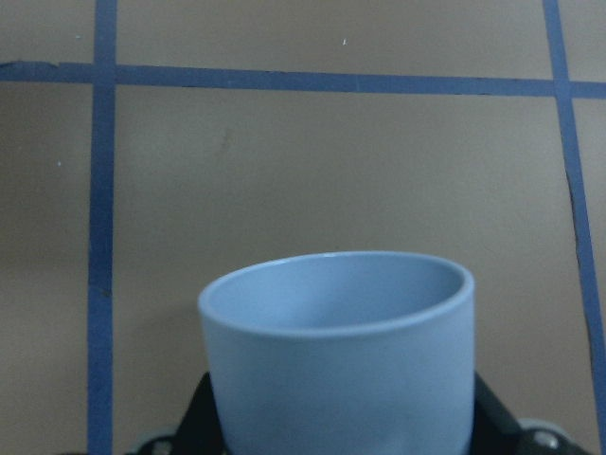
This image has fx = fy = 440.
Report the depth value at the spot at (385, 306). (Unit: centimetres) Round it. Around 20 centimetres.
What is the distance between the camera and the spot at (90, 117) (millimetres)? Around 199 millimetres.
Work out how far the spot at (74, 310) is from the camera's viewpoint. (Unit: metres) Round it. Around 0.19 metres.
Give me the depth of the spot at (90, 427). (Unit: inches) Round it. Around 7 inches.
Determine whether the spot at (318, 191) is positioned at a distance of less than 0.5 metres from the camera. Yes.
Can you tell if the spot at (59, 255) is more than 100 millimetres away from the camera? Yes.
